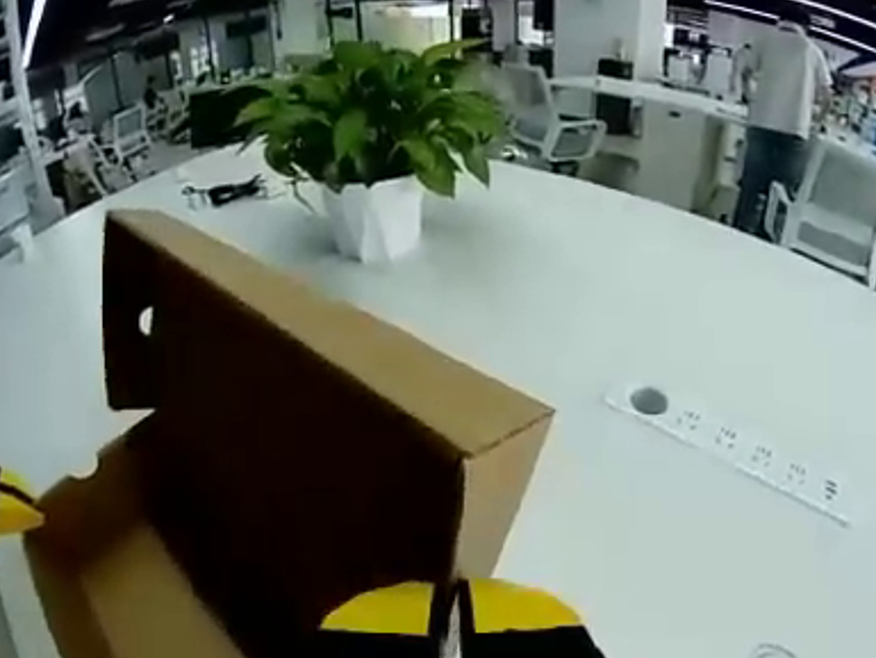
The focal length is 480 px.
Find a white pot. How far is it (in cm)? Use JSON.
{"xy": [374, 219], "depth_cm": 64.2}
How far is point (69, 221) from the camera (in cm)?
111.2
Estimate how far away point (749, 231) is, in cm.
218.6
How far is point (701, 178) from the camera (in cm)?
270.3
